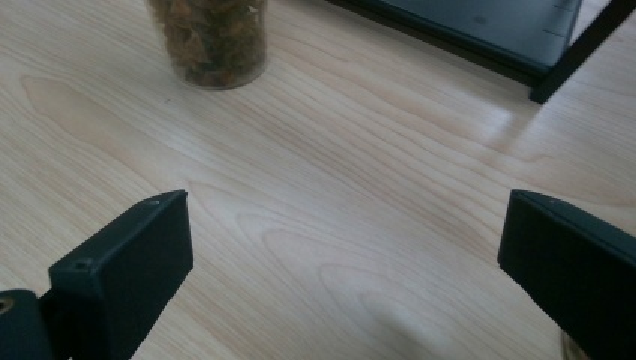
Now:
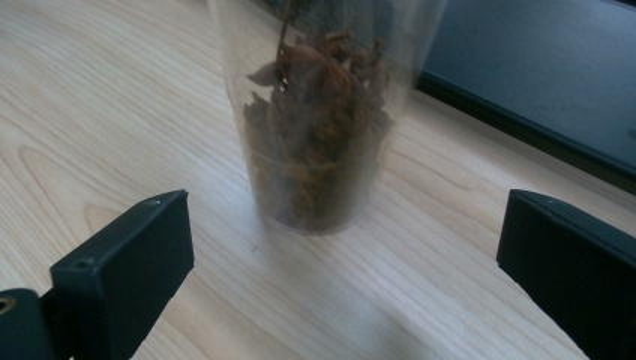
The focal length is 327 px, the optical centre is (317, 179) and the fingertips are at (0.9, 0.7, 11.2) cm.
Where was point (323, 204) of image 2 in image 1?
[221, 54]
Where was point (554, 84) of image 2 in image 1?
out of view
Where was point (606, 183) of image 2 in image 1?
[462, 59]
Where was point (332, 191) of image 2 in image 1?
[231, 37]
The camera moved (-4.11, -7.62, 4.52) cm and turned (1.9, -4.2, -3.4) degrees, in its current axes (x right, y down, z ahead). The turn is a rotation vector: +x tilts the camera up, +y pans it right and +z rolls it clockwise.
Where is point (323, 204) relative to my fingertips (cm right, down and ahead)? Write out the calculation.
Same point in image 1: (221, 54)
Lens distortion: small
Without the rotation = (221, 54) rotated by (-1.9, 4.2, 3.4) degrees = (254, 64)
Parallax in y = 64 - 204 = -140 px
Pixels from centre = 64 - 179 = -115 px
Depth = (focal length × move down - pixels from centre × move ahead) / parallax = (327 × (-7.62) - (-115) × 4.52) / (-140) = (-2491.74 - (-519.8)) / (-140) = -1971.94 / (-140) = 14.1 cm
Right of the camera = (x - centre x) × depth / focal length = (323 - 317) × 14.1 / 327 = 0.3 cm
Down from the camera = (y - centre y) × depth / focal length = (204 - 179) × 14.1 / 327 = 1.1 cm
From the fingertips = (right, down, depth) - fingertips = (0.3, 1.1, 14.1) - (0.9, 0.7, 11.2) = (-0.6, 0.4, 2.9) cm
Between the fingers? no
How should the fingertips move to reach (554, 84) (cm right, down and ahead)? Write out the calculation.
Same point in image 1: out of view, so can't triangulate
Depth by eye ≈ 20.8 cm
Right of the camera = (x - centre x) × depth / focal length = (554 - 317) × 20.8 / 327 = 15.1 cm
Down from the camera = (y - centre y) × depth / focal length = (84 - 179) × 20.8 / 327 = -6.0 cm
From the fingertips = (right, down, depth) - fingertips = (15.1, -6.0, 20.8) - (0.9, 0.7, 11.2) = (14.2, -6.7, 9.6) cm
Between the fingers? no
